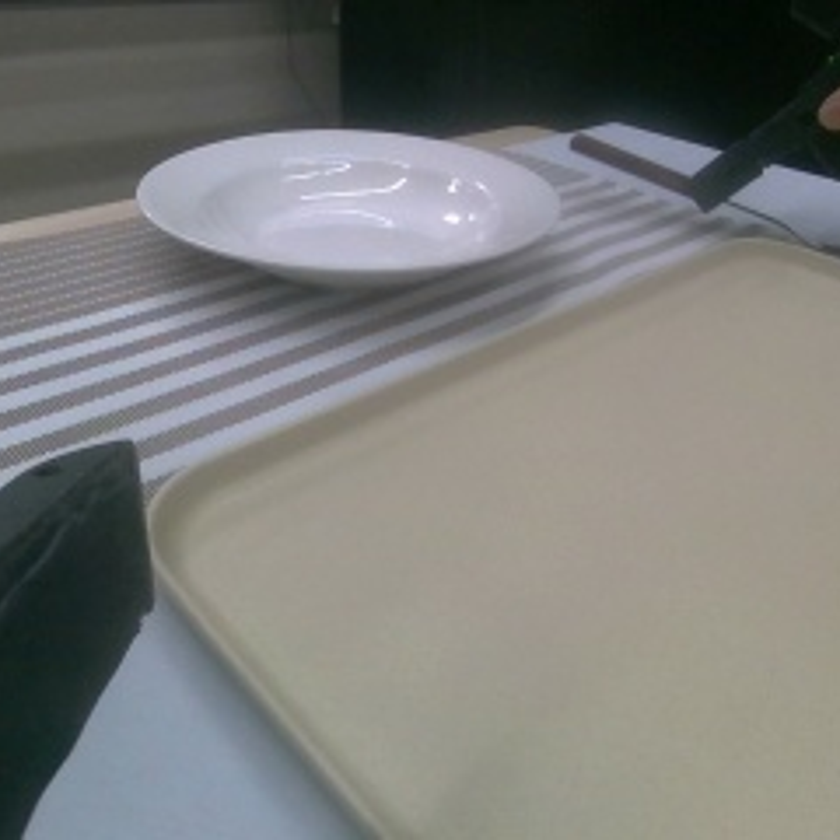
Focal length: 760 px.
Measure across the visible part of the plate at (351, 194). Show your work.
True size ≈ 20.2 cm
Edges: (141, 210), (561, 210)
Size in the image = 561 − 141 = 420 px
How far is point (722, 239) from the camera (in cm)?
45.7
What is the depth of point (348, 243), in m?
0.41
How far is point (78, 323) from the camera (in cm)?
32.7
